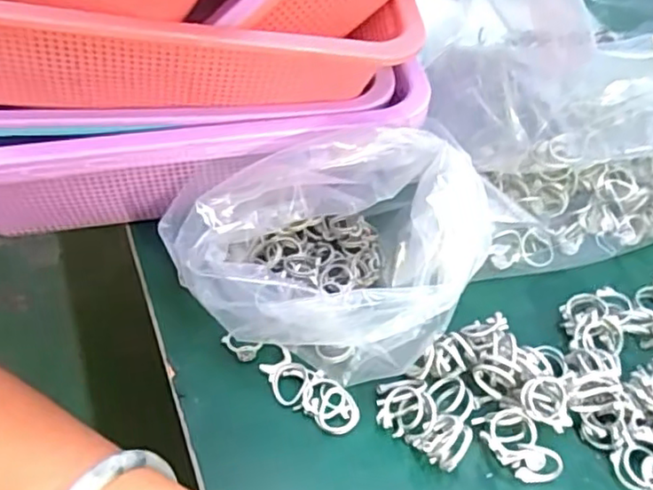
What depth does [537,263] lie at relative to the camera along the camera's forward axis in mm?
411

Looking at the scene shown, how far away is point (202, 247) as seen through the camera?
337mm

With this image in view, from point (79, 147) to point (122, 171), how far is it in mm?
25

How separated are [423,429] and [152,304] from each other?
0.172m

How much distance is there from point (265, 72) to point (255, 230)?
86 mm

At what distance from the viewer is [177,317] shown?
37.4 centimetres

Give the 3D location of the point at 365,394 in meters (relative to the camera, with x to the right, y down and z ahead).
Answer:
(0.021, 0.080, 0.341)

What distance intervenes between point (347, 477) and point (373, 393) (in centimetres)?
4.5

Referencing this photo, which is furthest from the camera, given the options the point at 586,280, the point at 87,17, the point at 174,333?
the point at 586,280

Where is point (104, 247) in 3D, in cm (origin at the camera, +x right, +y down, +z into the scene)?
(-42.9, 0.4, 124.0)

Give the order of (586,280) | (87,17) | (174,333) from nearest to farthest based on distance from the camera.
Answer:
1. (87,17)
2. (174,333)
3. (586,280)

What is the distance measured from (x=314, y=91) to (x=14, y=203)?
0.585 feet

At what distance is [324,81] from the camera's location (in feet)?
1.189

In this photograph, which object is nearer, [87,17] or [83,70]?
[87,17]

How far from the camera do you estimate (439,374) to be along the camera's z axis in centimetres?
34.5

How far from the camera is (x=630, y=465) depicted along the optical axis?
31.5 cm

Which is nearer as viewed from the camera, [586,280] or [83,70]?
[83,70]

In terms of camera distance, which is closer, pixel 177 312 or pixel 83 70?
pixel 83 70

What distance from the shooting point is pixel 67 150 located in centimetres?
33.1

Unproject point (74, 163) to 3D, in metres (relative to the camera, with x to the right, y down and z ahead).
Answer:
(-0.130, -0.042, 0.333)

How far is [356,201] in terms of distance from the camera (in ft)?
1.112

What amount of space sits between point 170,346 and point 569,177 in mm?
283

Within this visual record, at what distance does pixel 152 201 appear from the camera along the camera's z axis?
39.2 centimetres
